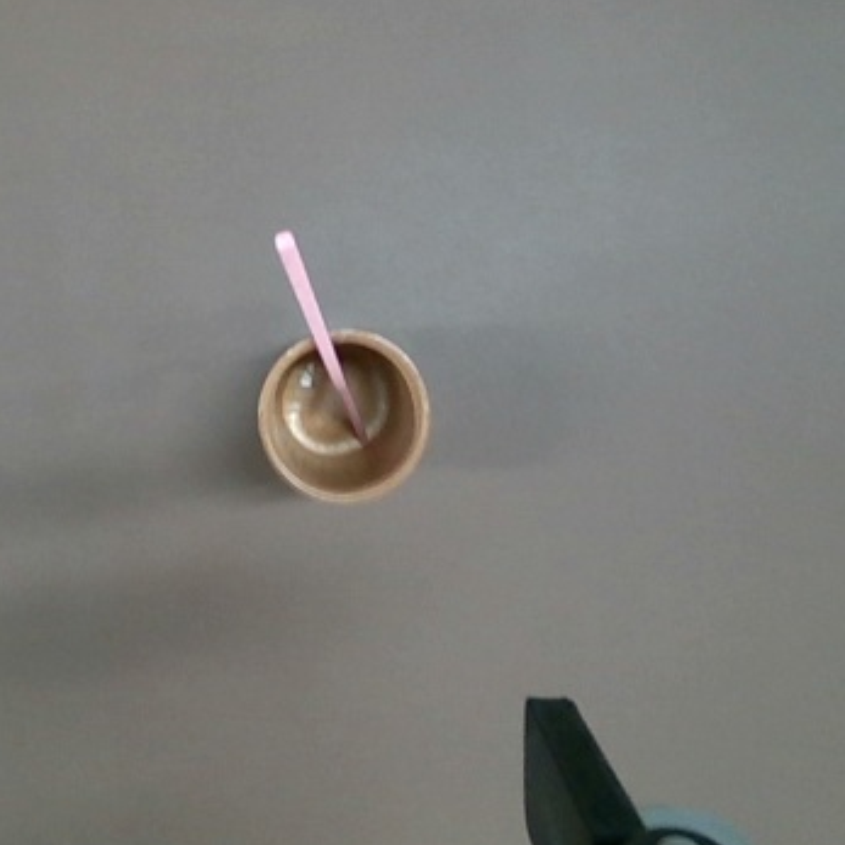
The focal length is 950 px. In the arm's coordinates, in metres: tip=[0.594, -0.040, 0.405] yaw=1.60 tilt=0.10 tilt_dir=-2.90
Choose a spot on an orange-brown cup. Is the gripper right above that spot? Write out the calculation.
Orange-brown cup: at (322, 429)
Where the gripper would land: (296, 486)
Error right in the image ≈ 0.014 m
Error up in the image ≈ 0.019 m
Image right, in the arm's axes = (cos(yaw), sin(yaw)) = (cos(1.60), sin(1.60)) = (-0.029, 1.000)
Image up, in the arm's axes = (-sin(yaw), cos(yaw)) = (-1.000, -0.029)
Move = error right × image right + error up × image up = 0.014 × (-0.029, 1.000) + 0.019 × (-1.000, -0.029) = (-0.019, 0.013) m
Goal = tip + move = (0.594, -0.040) + (-0.019, 0.013) = (0.575, -0.027) m
Distance to move = √((-0.019)² + 0.013²) = 0.023 m
Lined up (within 0.02 m)? 0.023 ≥ 0.02, so no
